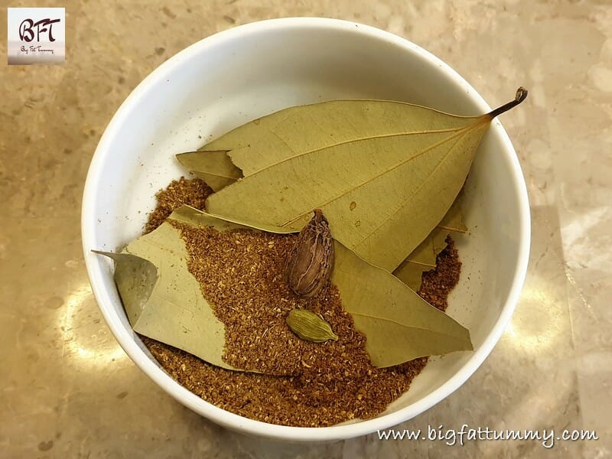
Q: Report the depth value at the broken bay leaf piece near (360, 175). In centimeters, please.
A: 27 cm
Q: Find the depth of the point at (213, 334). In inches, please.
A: 10 in
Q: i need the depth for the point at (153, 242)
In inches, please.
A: 11 in
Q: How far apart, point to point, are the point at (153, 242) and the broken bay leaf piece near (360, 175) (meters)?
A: 0.07 m
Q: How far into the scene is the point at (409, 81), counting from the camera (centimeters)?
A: 29 cm
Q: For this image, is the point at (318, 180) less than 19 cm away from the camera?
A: No
